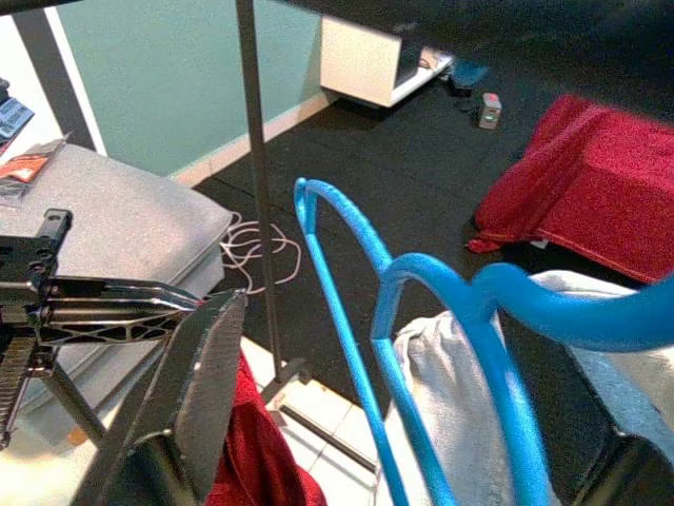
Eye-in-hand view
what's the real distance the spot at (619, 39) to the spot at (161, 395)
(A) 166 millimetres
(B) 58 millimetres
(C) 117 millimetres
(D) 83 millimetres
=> (C) 117 millimetres
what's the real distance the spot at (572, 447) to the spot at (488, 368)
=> 18 millimetres
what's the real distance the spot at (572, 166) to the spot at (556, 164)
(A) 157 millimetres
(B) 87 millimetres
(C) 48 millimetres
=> (C) 48 millimetres
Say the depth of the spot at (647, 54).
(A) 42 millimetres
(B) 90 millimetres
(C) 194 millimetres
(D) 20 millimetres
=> (B) 90 millimetres
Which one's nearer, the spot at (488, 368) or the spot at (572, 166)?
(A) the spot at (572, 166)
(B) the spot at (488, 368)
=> (B) the spot at (488, 368)
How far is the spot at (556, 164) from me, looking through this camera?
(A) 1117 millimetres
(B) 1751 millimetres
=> (A) 1117 millimetres
